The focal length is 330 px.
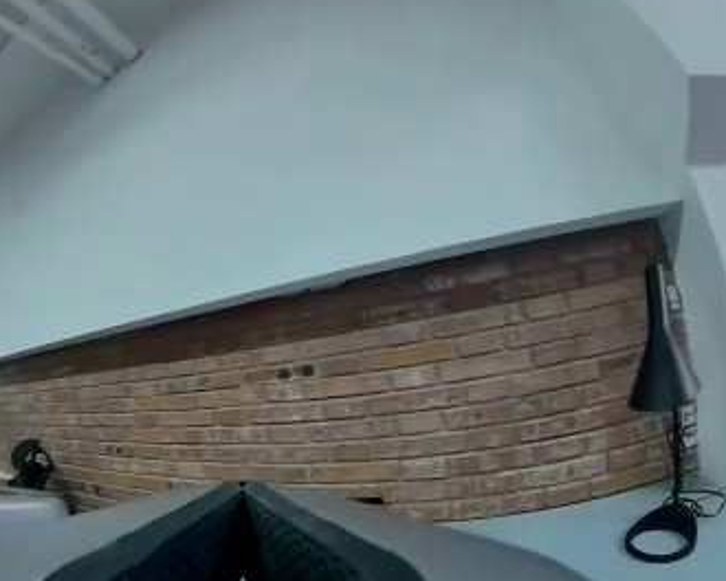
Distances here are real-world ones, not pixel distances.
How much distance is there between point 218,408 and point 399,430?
21.60 inches

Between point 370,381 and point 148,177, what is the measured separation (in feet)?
3.40

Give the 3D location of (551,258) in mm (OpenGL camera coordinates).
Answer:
(504, 88, -900)

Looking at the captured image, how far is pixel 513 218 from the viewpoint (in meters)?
0.80

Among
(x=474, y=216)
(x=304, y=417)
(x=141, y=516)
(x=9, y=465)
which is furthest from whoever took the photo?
(x=9, y=465)

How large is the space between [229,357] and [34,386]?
48.16 inches

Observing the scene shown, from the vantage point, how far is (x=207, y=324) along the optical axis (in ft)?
3.26

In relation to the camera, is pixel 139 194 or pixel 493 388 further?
pixel 139 194

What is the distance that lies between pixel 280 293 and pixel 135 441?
31.40 inches

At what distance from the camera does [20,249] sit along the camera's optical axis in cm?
109.0

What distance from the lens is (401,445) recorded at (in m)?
0.84

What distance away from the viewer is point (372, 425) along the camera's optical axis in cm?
86.5

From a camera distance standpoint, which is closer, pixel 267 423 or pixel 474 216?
pixel 474 216

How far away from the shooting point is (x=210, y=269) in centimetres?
88.2

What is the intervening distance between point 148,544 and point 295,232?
33.62 inches

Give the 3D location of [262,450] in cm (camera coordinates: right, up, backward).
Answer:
(-27.4, -47.5, -88.2)

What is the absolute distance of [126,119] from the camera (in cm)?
110.6

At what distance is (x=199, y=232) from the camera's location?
0.91 m

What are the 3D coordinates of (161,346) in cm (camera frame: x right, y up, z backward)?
(-69.5, -19.5, -100.0)

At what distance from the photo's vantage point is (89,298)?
0.94 m

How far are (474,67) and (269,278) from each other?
2.730 ft

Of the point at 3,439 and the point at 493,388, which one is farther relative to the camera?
the point at 3,439

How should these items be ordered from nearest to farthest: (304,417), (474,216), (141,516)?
(141,516) → (474,216) → (304,417)
